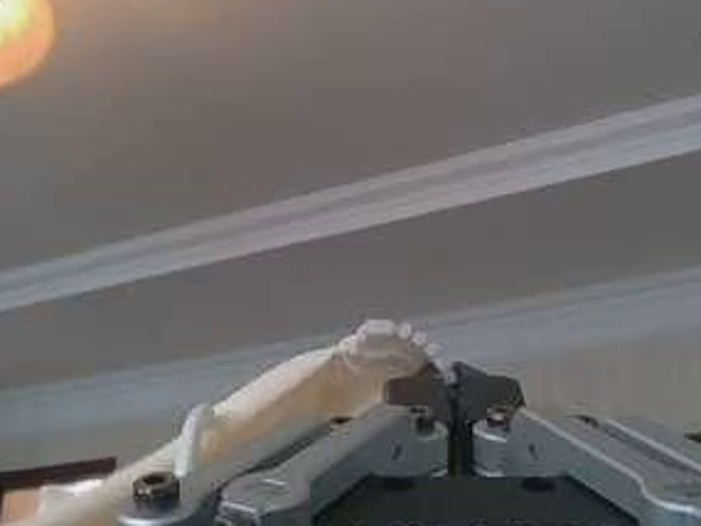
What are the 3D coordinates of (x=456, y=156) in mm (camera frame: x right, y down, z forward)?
(336, -341, 3028)

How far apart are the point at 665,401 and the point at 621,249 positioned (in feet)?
1.944

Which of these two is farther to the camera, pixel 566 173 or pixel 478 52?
pixel 566 173

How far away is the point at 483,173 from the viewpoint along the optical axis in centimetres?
302.0

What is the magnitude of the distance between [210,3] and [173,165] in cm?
87.7

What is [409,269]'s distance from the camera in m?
3.556

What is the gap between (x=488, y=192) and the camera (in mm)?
2998

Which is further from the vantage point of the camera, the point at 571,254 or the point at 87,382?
the point at 87,382

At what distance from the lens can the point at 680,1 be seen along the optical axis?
89.70 inches

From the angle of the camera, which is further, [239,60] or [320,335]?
[320,335]

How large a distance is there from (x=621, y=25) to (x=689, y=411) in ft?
5.385

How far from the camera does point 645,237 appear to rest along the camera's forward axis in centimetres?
327.9

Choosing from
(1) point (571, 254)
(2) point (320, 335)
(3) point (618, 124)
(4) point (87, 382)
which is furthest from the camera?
(4) point (87, 382)

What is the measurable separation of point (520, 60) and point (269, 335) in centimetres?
210.2

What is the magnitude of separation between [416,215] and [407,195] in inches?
3.00

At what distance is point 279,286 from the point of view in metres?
3.728

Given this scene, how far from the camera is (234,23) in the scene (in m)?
2.406

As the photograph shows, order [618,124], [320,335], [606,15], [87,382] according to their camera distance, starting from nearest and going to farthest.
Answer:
[606,15] → [618,124] → [320,335] → [87,382]

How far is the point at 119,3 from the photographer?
2.338 m

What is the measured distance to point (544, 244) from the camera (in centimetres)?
335.3

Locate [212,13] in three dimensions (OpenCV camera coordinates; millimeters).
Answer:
(-341, -621, 2364)

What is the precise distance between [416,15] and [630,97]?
72.7 centimetres

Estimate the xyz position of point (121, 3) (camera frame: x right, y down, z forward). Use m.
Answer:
(-0.560, -0.637, 2.338)
